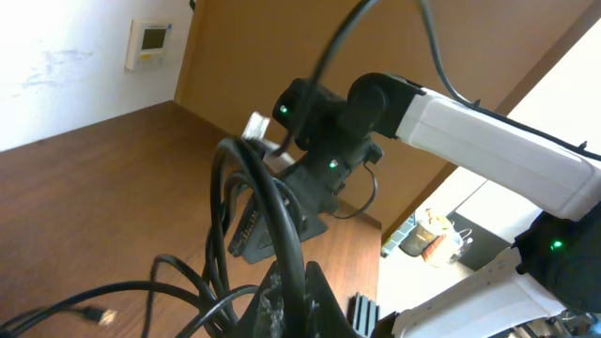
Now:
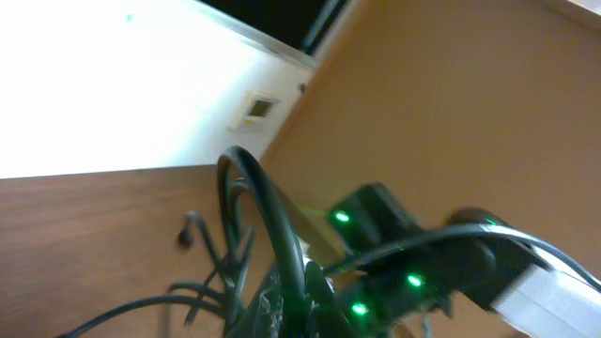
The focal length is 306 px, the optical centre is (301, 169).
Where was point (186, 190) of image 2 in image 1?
[105, 147]
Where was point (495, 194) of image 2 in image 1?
[401, 68]
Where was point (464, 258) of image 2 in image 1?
moved
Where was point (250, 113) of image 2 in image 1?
[142, 46]
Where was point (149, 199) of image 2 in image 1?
[67, 167]
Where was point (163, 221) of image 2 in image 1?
[93, 183]
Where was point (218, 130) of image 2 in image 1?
[114, 73]
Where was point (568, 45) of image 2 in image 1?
out of view
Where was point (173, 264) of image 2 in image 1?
[121, 219]
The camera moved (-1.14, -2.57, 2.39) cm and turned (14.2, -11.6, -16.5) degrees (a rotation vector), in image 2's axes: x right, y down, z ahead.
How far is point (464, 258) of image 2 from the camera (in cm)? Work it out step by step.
Match in image 1: it moved, so can't triangulate
Depth by eye ≈ 22.9 cm
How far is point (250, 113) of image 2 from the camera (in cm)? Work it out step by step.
Match in image 1: (142, 46)
Lens distortion: small
Corrected for the turn = (142, 46) rotated by (-14.2, 11.6, 16.5) degrees = (247, 106)
Shift in y = 106 − 113 = -7 px, too small to triangulate
Depth by eye ≈ 85.4 cm
